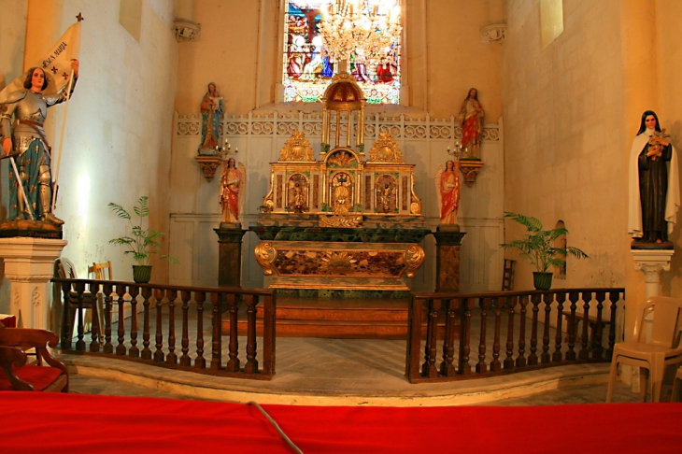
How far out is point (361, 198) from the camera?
9.30m

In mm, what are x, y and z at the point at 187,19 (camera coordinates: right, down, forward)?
(-3394, -4591, 11070)

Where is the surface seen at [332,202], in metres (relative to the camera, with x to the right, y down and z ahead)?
(-0.16, -0.46, 9.28)

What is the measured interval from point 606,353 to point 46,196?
21.2 feet

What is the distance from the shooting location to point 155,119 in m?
10.1

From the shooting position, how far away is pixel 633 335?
15.6 ft

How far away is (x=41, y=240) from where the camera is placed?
524 centimetres

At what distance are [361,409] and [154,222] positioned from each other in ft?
30.5

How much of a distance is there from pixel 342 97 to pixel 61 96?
550cm

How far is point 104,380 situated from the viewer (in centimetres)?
514

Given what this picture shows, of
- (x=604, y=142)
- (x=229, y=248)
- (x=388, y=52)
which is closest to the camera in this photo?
(x=604, y=142)

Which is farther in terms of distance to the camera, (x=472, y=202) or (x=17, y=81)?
(x=472, y=202)

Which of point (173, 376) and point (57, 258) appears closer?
point (173, 376)

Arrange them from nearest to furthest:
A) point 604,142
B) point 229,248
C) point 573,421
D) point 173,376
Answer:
point 573,421, point 173,376, point 604,142, point 229,248

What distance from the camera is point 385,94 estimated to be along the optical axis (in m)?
11.7

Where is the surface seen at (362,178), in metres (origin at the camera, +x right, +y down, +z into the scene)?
(0.39, -0.89, 9.32)

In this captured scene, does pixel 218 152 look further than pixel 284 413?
Yes

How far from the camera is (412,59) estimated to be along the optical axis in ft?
38.1

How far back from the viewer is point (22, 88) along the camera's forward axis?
17.7ft

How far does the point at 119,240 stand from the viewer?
748 centimetres

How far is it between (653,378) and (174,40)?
35.3 ft

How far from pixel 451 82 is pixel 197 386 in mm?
9002

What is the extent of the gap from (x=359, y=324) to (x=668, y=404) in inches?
205
